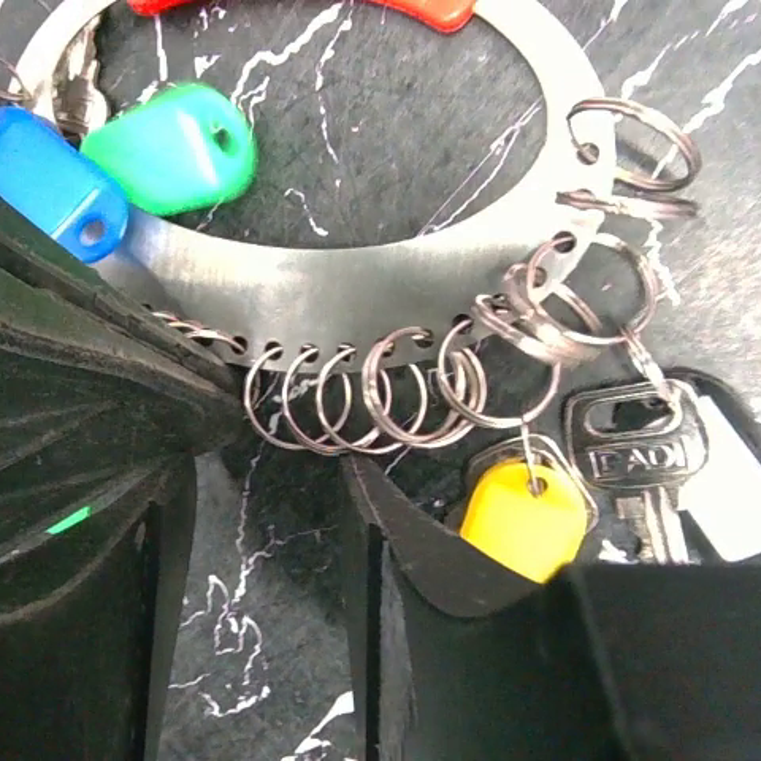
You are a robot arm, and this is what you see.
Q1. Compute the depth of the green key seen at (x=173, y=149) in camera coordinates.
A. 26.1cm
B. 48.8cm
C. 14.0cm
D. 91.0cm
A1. C.

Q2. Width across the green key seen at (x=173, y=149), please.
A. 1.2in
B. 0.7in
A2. A.

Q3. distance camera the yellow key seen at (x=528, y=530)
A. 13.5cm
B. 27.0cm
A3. A.

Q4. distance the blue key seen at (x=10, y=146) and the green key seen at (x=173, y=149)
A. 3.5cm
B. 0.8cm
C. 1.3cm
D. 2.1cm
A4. A.

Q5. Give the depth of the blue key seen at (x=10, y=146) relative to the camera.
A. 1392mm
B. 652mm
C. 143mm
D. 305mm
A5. C.

